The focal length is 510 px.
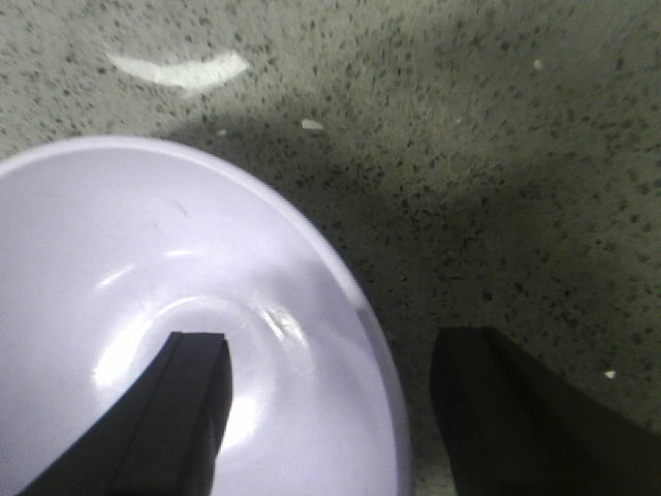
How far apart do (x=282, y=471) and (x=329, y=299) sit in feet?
0.169

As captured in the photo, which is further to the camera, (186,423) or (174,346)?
(174,346)

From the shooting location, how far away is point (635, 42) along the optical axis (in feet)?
0.450

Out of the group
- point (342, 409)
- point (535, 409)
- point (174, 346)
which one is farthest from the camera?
point (342, 409)

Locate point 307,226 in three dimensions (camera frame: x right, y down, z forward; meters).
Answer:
(-0.004, -0.001, 0.099)

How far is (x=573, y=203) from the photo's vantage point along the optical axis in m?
0.138

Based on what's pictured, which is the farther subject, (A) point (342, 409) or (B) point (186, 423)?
(A) point (342, 409)

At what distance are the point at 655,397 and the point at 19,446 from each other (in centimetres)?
16.9

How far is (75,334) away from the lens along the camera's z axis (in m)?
0.148

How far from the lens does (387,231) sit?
0.149m

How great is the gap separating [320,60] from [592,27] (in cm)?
7.6

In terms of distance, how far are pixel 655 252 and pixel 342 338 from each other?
8.4 centimetres

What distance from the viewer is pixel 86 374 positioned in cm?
15.0

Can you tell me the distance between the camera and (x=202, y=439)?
8.7 centimetres

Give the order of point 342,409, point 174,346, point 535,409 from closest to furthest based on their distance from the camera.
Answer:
point 535,409 → point 174,346 → point 342,409

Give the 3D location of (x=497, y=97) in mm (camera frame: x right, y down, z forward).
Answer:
(47, -38, 144)

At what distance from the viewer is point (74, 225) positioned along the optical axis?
13.2 cm

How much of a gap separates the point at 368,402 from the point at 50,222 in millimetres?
91

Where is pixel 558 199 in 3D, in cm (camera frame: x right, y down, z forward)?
(6.2, -0.9, 13.9)

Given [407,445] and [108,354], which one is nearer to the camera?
[407,445]

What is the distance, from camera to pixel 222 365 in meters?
0.103

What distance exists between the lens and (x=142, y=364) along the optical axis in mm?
153
